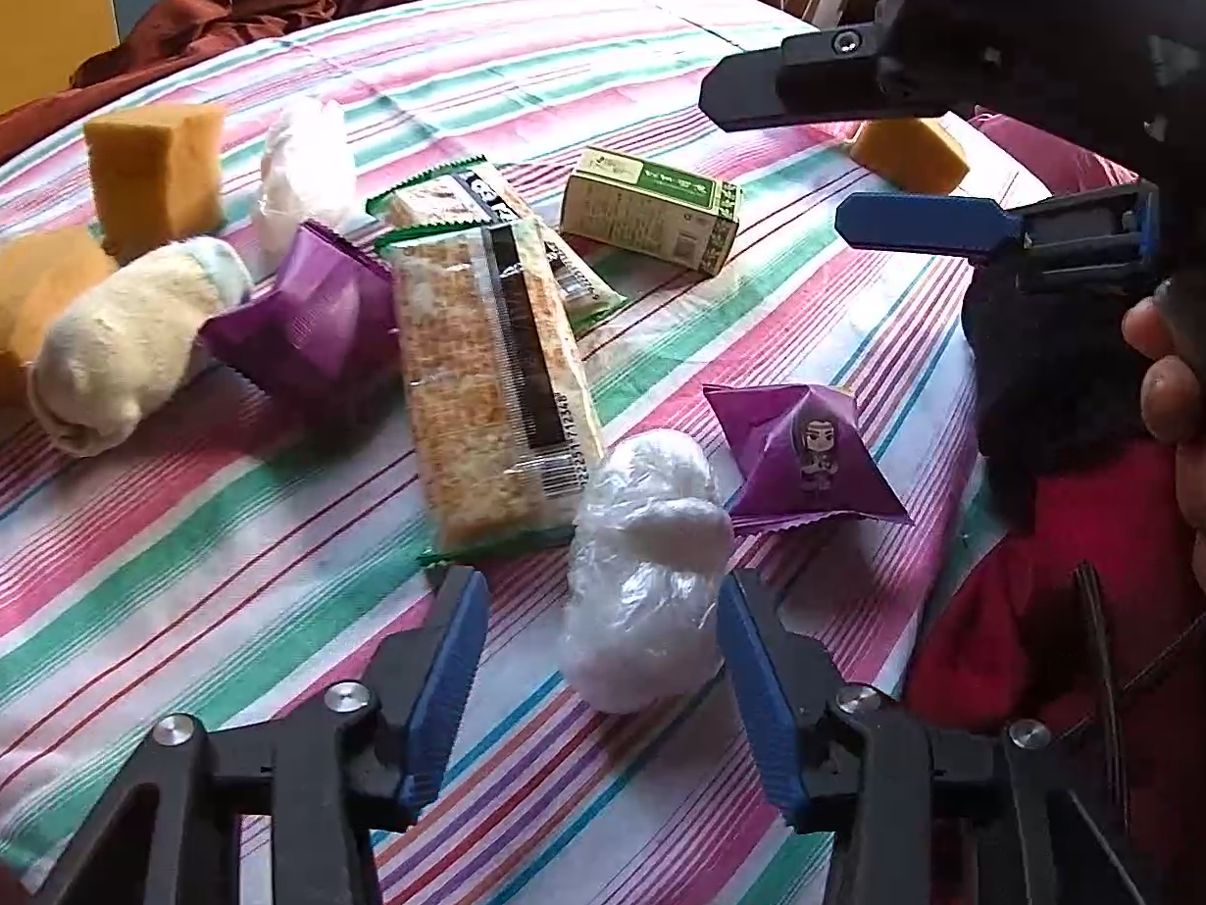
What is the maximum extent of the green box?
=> Around 72 millimetres, longest side.
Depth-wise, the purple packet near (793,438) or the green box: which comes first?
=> Pretty sure it's the purple packet.
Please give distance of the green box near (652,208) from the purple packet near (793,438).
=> Around 118 millimetres.
